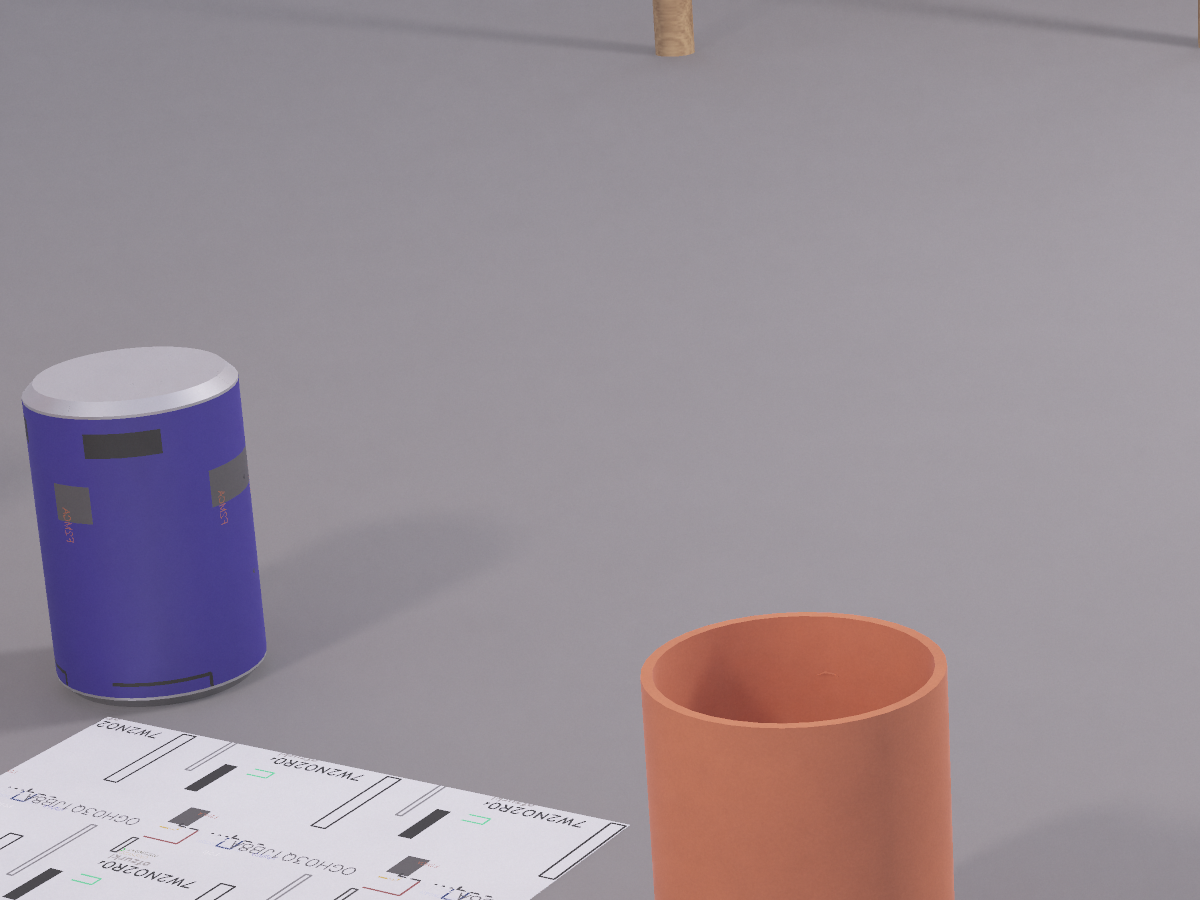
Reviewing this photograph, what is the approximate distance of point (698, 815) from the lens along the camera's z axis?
2.455 ft

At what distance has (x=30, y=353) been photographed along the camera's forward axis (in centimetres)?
149.1

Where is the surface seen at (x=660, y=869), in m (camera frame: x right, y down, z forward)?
(0.015, 0.107, 0.770)

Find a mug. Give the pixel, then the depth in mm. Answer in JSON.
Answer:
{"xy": [799, 779], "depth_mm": 734}

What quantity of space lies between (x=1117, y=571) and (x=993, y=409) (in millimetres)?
207

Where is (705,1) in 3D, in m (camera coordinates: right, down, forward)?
(0.082, -0.348, 2.352)

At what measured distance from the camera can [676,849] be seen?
2.489 feet

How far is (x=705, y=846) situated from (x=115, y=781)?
0.296m

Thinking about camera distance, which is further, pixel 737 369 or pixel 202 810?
pixel 737 369

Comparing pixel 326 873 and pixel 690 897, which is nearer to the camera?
pixel 690 897

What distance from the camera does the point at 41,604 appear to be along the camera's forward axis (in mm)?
1147

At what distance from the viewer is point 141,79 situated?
7.173 feet

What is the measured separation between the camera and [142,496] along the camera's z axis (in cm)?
101.5

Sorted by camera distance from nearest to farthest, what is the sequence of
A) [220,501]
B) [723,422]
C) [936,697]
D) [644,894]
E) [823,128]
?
[936,697]
[644,894]
[220,501]
[723,422]
[823,128]

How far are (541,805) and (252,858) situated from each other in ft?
0.300

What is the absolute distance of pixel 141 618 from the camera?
3.371ft

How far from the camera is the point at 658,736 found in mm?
755

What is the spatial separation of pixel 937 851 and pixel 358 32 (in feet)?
5.366
